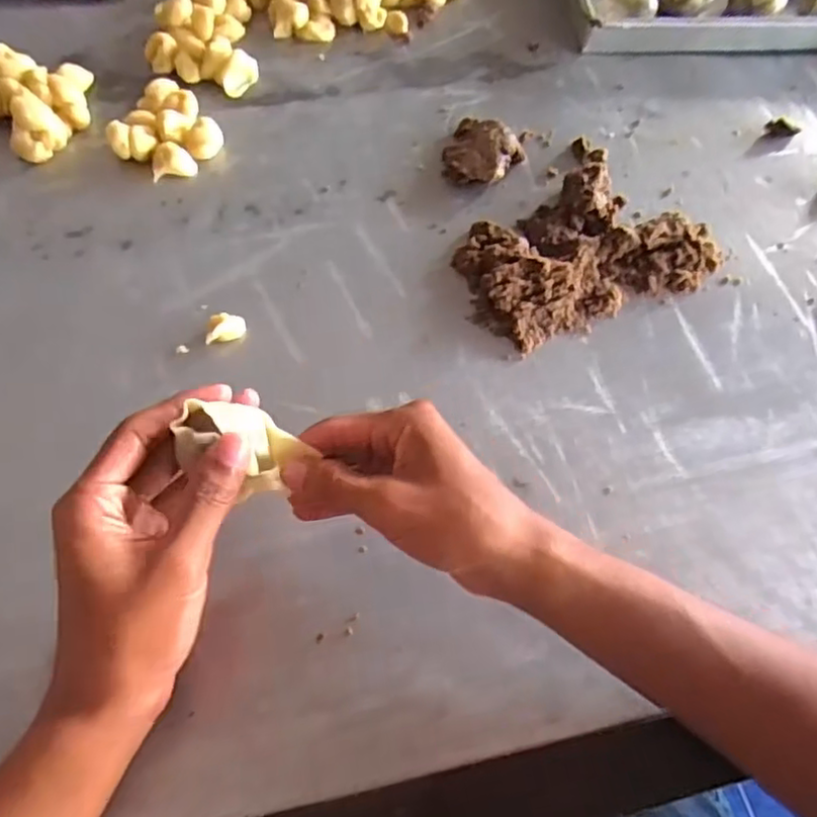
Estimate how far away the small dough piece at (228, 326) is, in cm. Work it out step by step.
Edge pixels: (207, 328), (247, 328)
Real size ≈ 2.4 cm
Size in pixels = 247 − 207 = 40 px
Focal length ≈ 660 px
Distance = focal length × real size / size in pixels = 660 × 2.4 / 40 = 39.6 cm
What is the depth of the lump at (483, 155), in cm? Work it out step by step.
Edge pixels: (441, 151), (525, 151)
Real size ≈ 5.9 cm
Size in pixels = 525 − 441 = 84 px
Distance = focal length × real size / size in pixels = 660 × 5.9 / 84 = 46.4 cm
